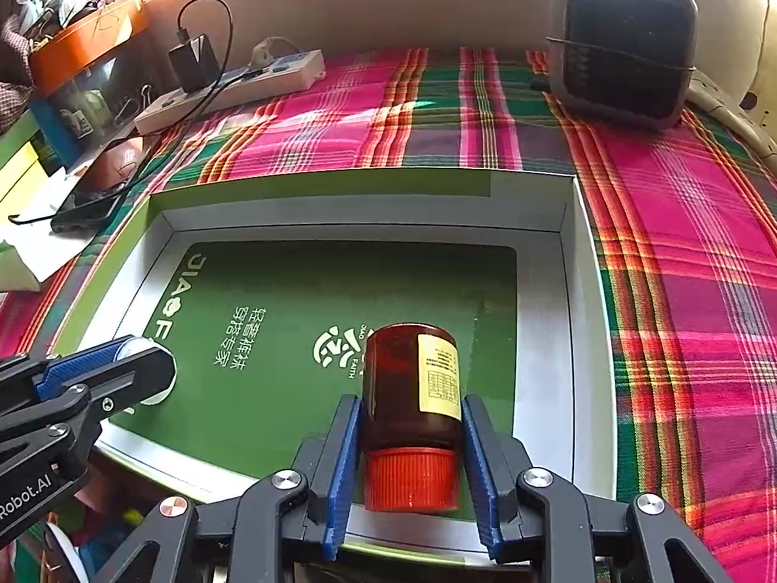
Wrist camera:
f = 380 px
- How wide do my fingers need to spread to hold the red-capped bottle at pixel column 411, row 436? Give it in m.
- approx. 0.026 metres
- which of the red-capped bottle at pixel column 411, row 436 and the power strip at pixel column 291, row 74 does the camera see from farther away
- the power strip
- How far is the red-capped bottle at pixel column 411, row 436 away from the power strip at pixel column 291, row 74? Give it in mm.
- approx. 378 millimetres
